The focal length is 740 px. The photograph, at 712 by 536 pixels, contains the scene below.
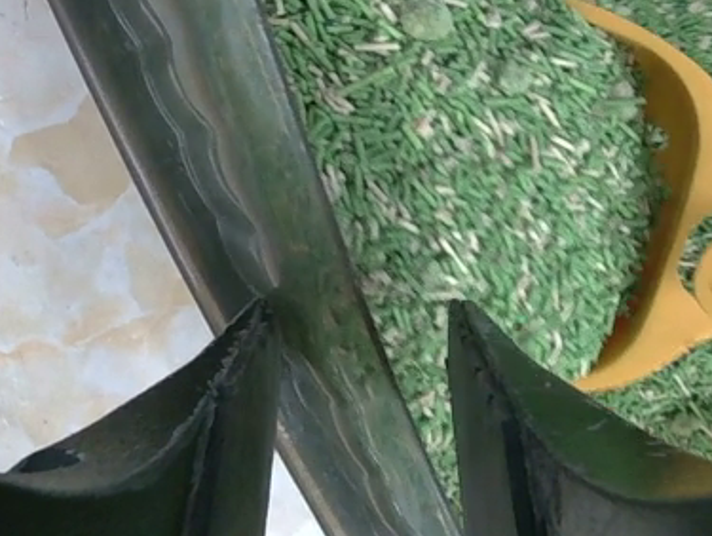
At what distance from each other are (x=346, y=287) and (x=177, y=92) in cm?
4.7

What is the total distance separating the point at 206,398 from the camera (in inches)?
3.80

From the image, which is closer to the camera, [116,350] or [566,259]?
[566,259]

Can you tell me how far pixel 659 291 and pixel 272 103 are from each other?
125 millimetres

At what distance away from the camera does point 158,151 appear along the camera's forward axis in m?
0.145

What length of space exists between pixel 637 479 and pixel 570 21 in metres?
0.151

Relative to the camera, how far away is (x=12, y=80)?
0.643 ft

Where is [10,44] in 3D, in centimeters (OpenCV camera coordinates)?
(-9.2, -5.9, 19.3)

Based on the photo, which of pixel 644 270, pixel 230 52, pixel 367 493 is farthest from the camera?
pixel 644 270

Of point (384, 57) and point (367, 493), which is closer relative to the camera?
point (367, 493)

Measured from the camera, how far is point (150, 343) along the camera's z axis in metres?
0.225

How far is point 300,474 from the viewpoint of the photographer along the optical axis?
0.169m

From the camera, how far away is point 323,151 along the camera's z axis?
0.179 meters

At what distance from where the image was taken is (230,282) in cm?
15.3

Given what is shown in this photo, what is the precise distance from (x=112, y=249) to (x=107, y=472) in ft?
0.507

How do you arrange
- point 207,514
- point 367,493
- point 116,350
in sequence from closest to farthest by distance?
1. point 207,514
2. point 367,493
3. point 116,350

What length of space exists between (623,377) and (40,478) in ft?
0.567

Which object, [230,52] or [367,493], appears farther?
[367,493]

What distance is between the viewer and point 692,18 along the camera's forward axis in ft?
0.653

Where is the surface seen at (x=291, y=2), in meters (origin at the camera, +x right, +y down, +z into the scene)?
(-0.016, -0.065, 0.179)

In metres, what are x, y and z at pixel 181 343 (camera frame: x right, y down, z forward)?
(-0.053, 0.023, 0.228)

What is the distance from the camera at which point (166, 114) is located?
0.457 ft
